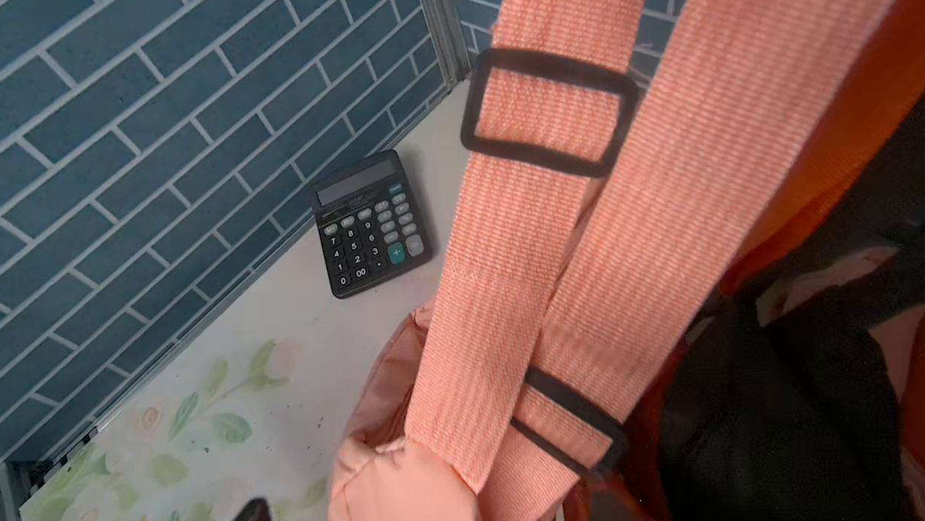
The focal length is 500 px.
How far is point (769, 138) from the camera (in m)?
0.12
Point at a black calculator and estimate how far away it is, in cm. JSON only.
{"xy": [362, 198], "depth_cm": 58.2}
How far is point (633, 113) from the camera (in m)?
0.13
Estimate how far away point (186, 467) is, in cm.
49.3
